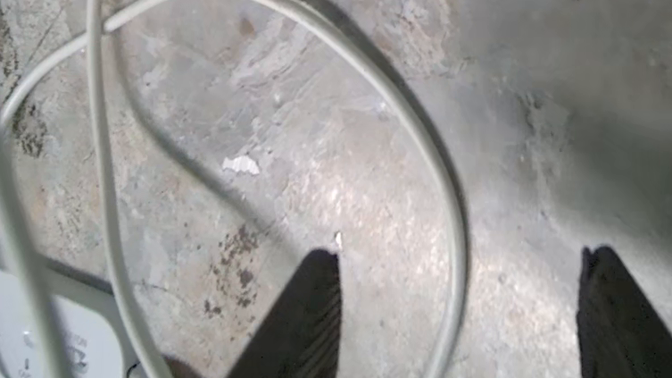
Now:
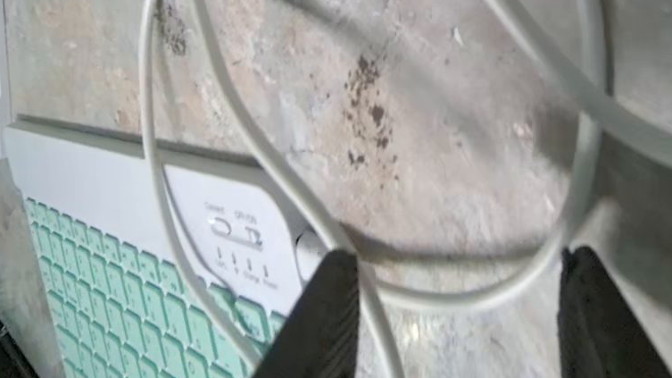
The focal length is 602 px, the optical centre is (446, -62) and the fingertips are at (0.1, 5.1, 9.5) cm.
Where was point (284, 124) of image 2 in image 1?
[141, 257]
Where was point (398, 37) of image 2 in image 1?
[284, 222]
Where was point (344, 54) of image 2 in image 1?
[226, 218]
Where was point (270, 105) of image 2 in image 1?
[131, 236]
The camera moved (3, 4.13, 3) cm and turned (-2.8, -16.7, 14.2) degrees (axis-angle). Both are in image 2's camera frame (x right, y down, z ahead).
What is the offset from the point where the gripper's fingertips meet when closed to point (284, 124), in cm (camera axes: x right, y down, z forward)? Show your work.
Same point in image 1: (141, 257)
Lens distortion: small
Corrected for the turn = (141, 257) rotated by (2.8, 16.7, -14.2) degrees = (414, 236)
Parallax in x = 414 - 284 = 130 px
Pixels from centre = 414 - 446 = -32 px
Depth = (focal length * move right - pixels from centre * move ahead) / parallax = (602 * 3 - (-32) * 3) / 130 = (1806 - (-96)) / 130 = 1902 / 130 = 14.6 cm
Right of the camera: about -4.0 cm
Down from the camera: about 4.2 cm
Offset = (right, down, depth) - fingertips = (-4.0, 4.2, 14.6) - (0.1, 5.1, 9.5) = (-4.1, -0.9, 5.1) cm
Between the fingers? no
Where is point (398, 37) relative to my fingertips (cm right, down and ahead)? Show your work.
Same point in image 1: (284, 222)
Lens distortion: small, but non-square pixels can throw off triangulation
Estimated depth: about 12.3 cm
Right of the camera = (x - centre x) * depth / focal length = (398 - 446) * 12.3 / 602 = -1.0 cm
Down from the camera = (y - centre y) * depth / focal length = (37 - (-62)) * 12.3 / 602 = 2.0 cm
Offset = (right, down, depth) - fingertips = (-1.0, 2.0, 12.3) - (0.1, 5.1, 9.5) = (-1.1, -3.1, 2.8) cm
Between the fingers? no
